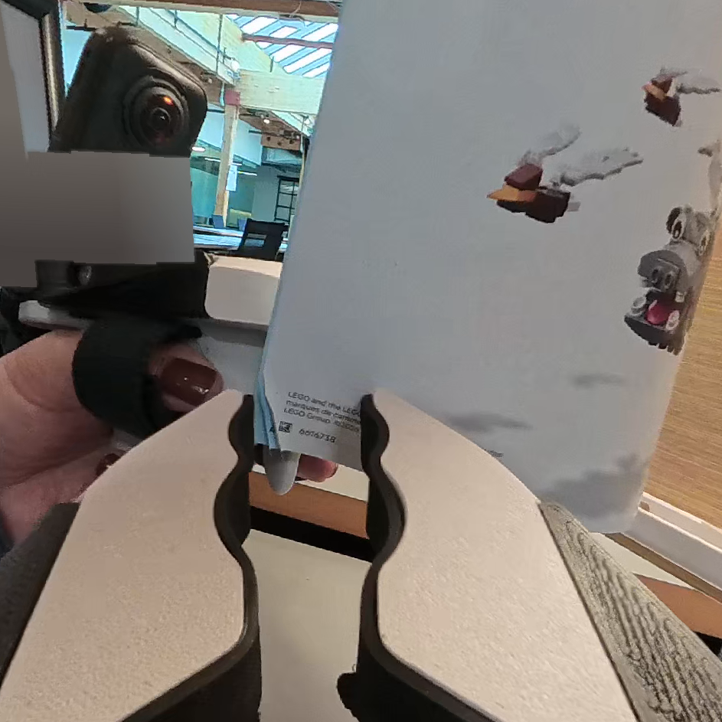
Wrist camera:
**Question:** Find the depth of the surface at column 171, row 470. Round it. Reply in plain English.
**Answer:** The depth is 0.09 m.

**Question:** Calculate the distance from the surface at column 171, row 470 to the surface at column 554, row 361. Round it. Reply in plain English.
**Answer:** They're about 0.08 m apart.

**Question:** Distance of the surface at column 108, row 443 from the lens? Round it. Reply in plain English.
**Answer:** Estimated at 0.20 m.

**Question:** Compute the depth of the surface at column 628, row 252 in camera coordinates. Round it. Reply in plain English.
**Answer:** It's about 0.14 m away.

